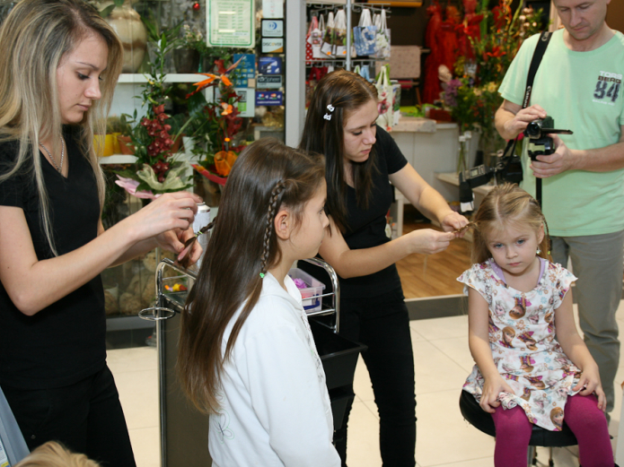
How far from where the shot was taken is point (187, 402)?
169 cm

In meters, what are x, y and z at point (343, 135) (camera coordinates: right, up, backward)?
(0.10, 0.30, -1.87)

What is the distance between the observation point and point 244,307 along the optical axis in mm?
1184

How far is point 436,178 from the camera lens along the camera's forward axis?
6.51m

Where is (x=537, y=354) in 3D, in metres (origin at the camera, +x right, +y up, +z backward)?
(0.72, -0.39, -1.93)

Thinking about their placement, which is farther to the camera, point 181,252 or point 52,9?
point 181,252

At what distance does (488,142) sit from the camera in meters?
6.18

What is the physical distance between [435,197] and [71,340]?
4.16 ft

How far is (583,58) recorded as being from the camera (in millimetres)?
2305

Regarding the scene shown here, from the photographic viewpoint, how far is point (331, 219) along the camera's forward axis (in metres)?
1.89

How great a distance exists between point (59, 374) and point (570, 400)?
1.41 metres

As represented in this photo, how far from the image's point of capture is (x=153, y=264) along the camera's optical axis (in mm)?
3651

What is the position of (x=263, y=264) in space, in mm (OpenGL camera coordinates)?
(-100, -65, -1237)

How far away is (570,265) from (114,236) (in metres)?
3.80

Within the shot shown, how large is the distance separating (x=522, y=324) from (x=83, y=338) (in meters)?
1.33

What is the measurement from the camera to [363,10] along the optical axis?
398 centimetres

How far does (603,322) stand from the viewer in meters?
2.44

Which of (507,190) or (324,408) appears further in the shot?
(507,190)

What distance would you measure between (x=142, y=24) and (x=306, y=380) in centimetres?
283

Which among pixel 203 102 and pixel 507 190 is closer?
pixel 507 190

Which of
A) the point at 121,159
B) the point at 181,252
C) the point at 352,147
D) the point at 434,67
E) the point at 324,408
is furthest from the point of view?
the point at 434,67

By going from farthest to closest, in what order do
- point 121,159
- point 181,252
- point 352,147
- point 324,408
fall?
1. point 121,159
2. point 352,147
3. point 181,252
4. point 324,408

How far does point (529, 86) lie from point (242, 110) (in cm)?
168
